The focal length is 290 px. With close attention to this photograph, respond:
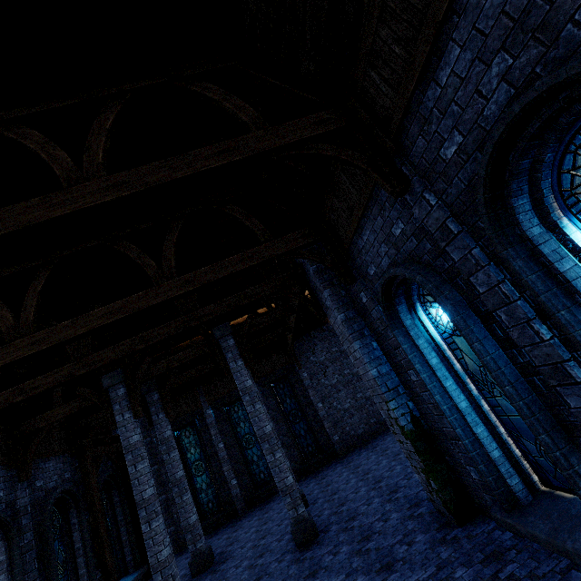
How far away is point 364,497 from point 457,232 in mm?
9652

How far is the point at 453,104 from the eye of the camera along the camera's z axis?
3.04 meters

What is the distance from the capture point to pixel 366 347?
7.19 metres

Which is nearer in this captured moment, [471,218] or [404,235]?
[471,218]

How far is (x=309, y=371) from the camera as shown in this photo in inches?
713

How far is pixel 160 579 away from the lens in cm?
802

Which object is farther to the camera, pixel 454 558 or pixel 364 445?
pixel 364 445

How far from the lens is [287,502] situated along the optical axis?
350 inches

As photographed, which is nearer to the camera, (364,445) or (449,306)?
(449,306)

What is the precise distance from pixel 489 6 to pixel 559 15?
0.60 m

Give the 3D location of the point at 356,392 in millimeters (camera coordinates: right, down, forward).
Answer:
(4018, 6235, 17734)

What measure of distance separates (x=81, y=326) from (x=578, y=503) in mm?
8717

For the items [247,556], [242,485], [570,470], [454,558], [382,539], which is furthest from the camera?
[242,485]

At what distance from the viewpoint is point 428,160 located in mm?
3604

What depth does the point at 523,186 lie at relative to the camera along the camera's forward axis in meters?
2.80

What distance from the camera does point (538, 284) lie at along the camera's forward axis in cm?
273

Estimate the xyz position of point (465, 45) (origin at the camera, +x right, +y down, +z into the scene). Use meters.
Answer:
(1.63, -2.28, 2.71)

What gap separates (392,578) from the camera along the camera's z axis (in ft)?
17.8

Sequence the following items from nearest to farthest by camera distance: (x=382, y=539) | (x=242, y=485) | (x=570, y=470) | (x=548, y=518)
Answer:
(x=570, y=470) → (x=548, y=518) → (x=382, y=539) → (x=242, y=485)

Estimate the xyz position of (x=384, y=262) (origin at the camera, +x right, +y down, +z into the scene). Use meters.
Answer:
(1.77, -0.52, 5.46)

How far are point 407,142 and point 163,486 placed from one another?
62.0 ft

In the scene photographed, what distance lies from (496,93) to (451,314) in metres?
2.52

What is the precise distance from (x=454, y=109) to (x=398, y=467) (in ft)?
37.7
